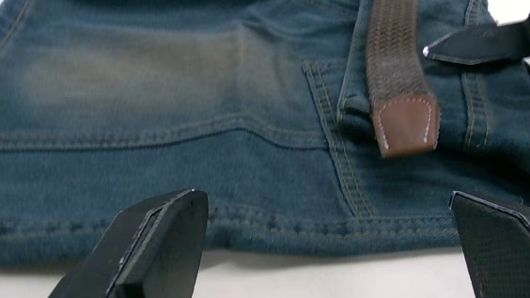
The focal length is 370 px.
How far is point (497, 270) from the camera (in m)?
0.08
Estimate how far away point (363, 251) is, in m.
0.17
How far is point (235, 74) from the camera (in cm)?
21.9
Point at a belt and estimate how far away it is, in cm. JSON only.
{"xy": [406, 112], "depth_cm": 18.5}
